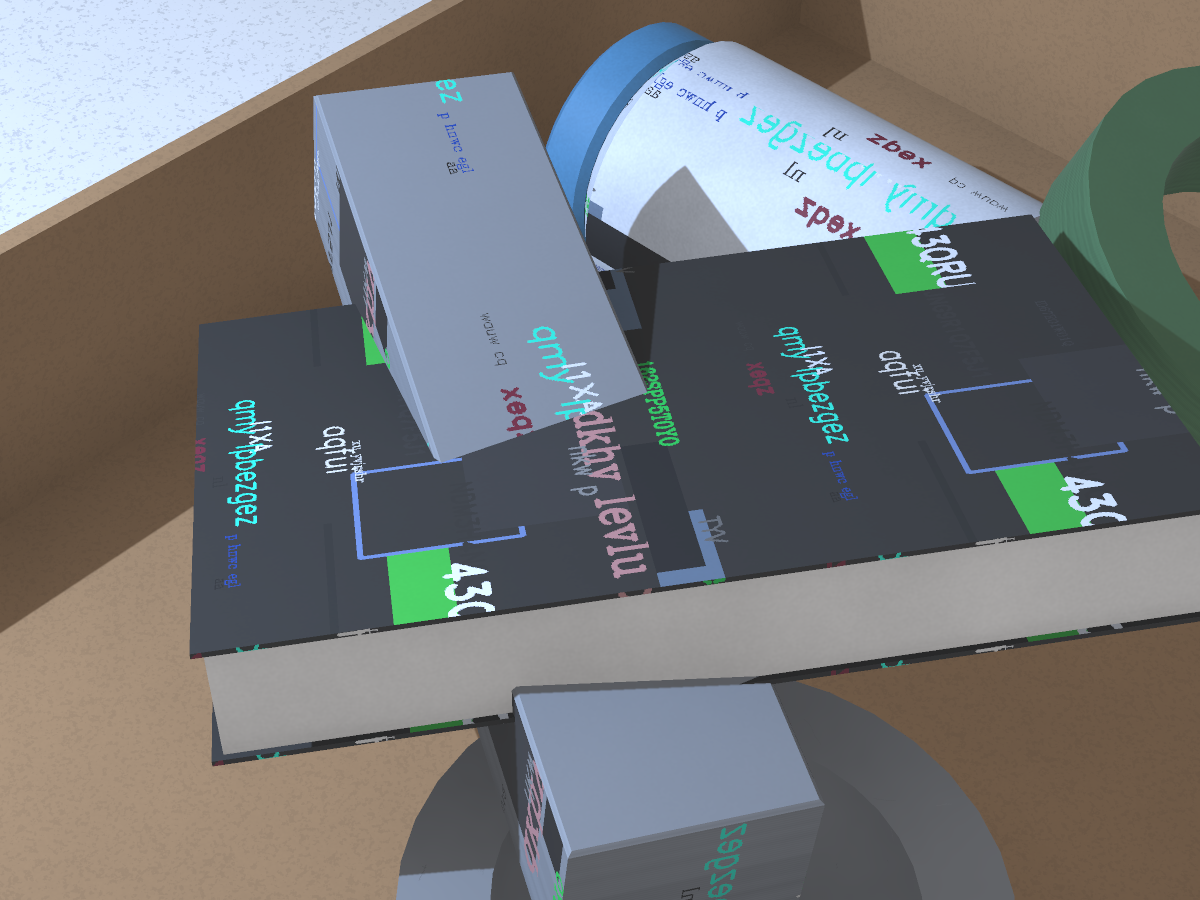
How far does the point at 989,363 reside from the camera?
443mm

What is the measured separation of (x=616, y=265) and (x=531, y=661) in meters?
0.19

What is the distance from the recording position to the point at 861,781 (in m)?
0.43

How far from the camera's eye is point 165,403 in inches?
21.94

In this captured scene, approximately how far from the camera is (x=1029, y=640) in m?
0.40

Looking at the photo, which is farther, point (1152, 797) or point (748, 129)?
point (748, 129)

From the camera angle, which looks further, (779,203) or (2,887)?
(779,203)

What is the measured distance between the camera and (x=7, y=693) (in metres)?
0.50

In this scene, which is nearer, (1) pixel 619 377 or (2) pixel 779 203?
(1) pixel 619 377

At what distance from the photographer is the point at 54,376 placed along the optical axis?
523mm

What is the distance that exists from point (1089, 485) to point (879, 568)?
41mm

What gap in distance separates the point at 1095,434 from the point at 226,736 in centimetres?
16.2

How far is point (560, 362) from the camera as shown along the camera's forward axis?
0.45 meters

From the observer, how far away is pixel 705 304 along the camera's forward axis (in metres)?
0.47

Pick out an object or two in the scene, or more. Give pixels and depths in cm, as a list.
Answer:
- book (693,502): 40.9 cm

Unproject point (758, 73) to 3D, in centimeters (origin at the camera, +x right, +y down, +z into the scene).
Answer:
(3.8, -9.0, 55.6)

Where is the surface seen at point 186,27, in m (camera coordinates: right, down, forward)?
(-0.122, -0.124, 0.686)

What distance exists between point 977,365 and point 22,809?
212 millimetres
